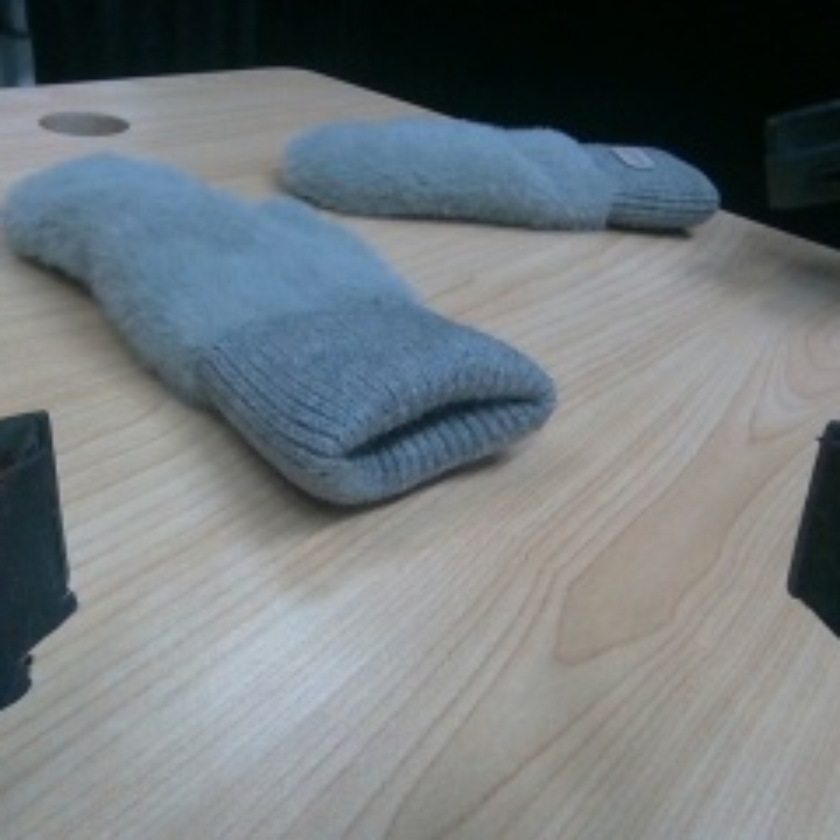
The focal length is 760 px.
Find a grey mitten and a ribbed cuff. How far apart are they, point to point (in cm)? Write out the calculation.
Grey mitten: pixel (281, 330), depth: about 21.1 cm
Ribbed cuff: pixel (376, 393), depth: about 19.3 cm
Difference across the image: about 3.1 cm
Depth difference = 21.1 - 19.3 = 1.8 cm
Total distance = sqrt(difference across the image^2 + depth difference^2) = sqrt(3.1^2 + 1.8^2) = 3.6 cm
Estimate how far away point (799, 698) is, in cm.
16.4
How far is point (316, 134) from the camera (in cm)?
38.4
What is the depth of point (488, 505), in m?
0.206
